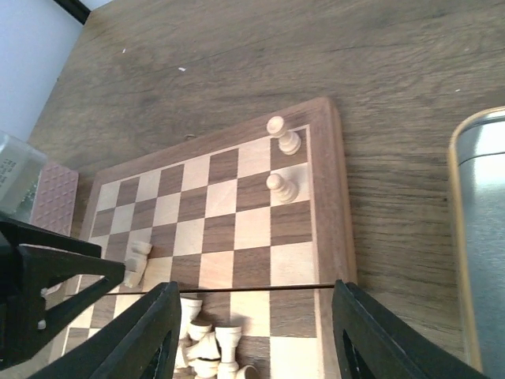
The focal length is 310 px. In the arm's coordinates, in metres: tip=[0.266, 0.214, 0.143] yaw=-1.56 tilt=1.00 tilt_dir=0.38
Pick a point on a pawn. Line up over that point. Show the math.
Pawn: pixel (289, 142)
Going straight down, the gripper lands at: (357, 323)
Gap right in the image ≈ -0.022 m
Gap up in the image ≈ 0.122 m
Image right, in the arm's axes = (cos(yaw), sin(yaw)) = (cos(-1.56), sin(-1.56)) = (0.011, -1.000)
Image up, in the arm's axes = (-sin(yaw), cos(yaw)) = (1.000, 0.011)
Move = gap right * image right + gap up * image up = -0.022 * (0.011, -1.000) + 0.122 * (1.000, 0.011) = (0.122, 0.023) m
Goal = tip + move = (0.266, 0.214) + (0.122, 0.023) = (0.388, 0.237) m
Distance to move = sqrt(0.122^2 + 0.023^2) = 0.124 m
Lined up before moving (within 0.02 m)? 0.124 >= 0.02, so no
